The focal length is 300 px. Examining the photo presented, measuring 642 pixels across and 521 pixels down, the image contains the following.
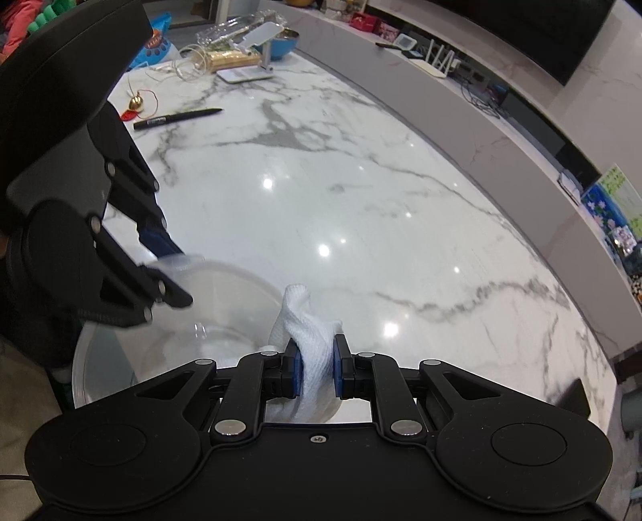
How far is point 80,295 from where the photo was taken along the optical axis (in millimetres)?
89

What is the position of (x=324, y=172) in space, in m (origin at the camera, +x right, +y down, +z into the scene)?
(0.007, -0.131, 0.388)

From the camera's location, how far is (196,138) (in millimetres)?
365

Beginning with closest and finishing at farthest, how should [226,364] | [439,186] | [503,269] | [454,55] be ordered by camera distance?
[226,364] < [503,269] < [439,186] < [454,55]

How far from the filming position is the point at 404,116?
4.642ft

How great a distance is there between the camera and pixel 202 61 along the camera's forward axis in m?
0.461

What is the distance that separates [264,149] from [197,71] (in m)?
0.307

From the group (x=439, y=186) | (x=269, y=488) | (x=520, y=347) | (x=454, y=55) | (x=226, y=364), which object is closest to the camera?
(x=269, y=488)

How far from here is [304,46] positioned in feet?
5.318

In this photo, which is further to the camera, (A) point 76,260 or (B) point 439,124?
(B) point 439,124

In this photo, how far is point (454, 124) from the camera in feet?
4.035

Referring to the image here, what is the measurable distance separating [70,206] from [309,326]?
0.391 feet

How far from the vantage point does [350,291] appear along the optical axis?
0.301 meters

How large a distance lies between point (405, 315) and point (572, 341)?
0.352m

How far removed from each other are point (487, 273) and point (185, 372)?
1.324 ft

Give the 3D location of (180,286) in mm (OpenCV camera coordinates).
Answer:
(-97, 11, 195)

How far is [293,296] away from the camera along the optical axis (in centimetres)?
14.5

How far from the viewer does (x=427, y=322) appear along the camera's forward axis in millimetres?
305

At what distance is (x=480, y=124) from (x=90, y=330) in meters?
1.513

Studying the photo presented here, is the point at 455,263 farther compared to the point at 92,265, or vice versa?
the point at 455,263

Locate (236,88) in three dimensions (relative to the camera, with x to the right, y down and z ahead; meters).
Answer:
(-0.152, -0.333, 0.462)

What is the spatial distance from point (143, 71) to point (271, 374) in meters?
0.676

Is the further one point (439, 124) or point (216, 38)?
point (439, 124)
